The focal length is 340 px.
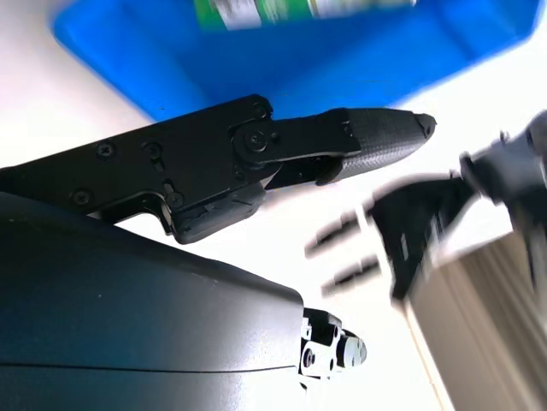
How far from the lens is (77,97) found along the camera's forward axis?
0.844 feet

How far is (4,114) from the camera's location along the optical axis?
0.26 m

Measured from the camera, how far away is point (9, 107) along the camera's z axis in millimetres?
251

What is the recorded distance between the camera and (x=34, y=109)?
256 mm

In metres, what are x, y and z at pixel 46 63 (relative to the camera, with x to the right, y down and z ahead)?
(-0.163, -0.099, 0.232)

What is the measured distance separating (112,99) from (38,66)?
0.05m

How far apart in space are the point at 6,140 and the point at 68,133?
4.8 centimetres

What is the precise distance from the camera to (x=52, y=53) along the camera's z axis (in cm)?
22.8

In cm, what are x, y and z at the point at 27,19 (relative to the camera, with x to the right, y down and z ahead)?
(-15.8, -11.7, 20.9)

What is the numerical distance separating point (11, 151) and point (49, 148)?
0.03 meters

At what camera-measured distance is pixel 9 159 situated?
0.29m

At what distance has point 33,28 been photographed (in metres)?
0.21

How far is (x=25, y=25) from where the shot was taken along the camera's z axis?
211 mm

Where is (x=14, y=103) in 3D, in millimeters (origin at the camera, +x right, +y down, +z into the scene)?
(-200, -77, 249)

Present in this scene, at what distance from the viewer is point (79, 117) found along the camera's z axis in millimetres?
272
